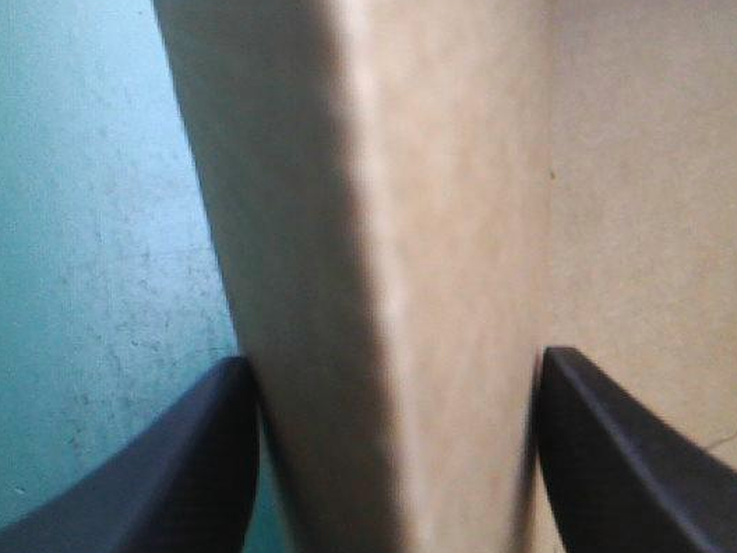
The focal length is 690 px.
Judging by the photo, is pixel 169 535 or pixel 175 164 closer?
pixel 169 535

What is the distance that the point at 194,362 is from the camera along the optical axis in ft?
1.147

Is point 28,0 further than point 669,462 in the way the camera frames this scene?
Yes

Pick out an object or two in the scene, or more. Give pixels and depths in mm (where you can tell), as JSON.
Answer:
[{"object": "box", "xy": [370, 130]}, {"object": "teal-green cover", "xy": [63, 200], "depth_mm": 355}]

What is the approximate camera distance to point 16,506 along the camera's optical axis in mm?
316

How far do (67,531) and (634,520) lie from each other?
0.060 metres

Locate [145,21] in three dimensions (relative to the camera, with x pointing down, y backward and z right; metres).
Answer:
(-0.147, -0.394, -0.128)

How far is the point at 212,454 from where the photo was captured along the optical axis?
96 mm

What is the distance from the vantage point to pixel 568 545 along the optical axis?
107 mm

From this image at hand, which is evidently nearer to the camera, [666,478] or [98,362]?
[666,478]

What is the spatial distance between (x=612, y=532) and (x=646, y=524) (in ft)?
0.043

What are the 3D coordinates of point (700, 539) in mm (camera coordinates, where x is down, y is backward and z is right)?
(24, -66, 31)

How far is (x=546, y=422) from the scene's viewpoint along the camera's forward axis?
11.2 cm

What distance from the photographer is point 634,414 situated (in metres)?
0.093

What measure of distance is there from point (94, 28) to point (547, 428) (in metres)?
0.365

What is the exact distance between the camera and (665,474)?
0.258ft

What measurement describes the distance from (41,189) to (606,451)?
0.336 meters

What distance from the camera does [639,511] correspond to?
7.7cm
